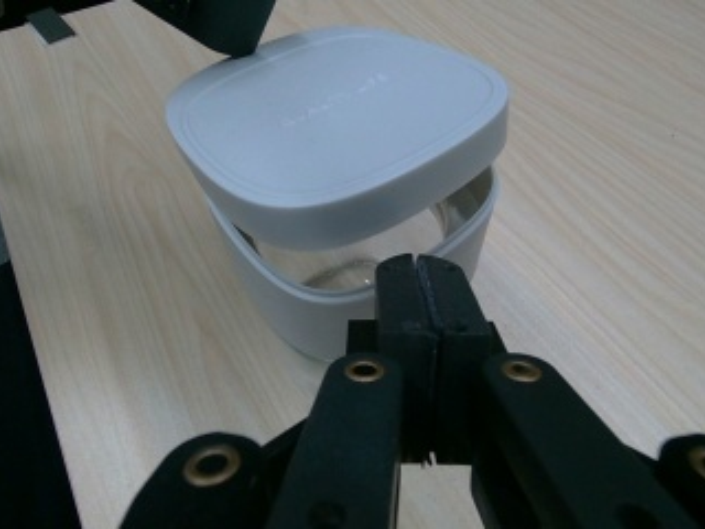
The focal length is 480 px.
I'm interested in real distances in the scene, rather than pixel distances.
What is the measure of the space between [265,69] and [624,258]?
0.647 ft

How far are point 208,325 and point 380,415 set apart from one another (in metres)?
0.18

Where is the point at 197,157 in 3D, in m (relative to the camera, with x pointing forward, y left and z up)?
(0.118, 0.038, 0.026)

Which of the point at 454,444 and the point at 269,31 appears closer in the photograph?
the point at 454,444

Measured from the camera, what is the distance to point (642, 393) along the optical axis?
0.20 meters

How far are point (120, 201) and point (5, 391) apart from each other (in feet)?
0.41

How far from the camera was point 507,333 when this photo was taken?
0.708 ft

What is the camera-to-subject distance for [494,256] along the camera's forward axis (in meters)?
0.24

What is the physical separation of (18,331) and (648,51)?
455 mm

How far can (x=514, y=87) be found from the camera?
0.32 meters

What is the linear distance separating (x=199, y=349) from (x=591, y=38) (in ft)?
1.13

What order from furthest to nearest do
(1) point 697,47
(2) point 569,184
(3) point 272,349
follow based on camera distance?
(1) point 697,47, (2) point 569,184, (3) point 272,349

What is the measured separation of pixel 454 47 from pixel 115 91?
23.4 cm

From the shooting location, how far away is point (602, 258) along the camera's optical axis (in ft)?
0.78

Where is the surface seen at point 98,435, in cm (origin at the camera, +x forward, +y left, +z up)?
(19.7, 10.2, -6.9)

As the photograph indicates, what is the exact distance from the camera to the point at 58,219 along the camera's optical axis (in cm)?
26.1

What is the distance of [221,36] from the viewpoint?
134 millimetres

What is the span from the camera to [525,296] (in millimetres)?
226

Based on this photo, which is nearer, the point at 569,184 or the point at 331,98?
the point at 331,98

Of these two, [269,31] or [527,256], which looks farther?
[269,31]

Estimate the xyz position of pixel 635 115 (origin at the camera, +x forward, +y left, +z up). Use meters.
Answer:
(0.296, -0.181, 0.095)

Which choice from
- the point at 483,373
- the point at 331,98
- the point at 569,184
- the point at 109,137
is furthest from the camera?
the point at 109,137

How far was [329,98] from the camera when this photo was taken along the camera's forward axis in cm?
12.8
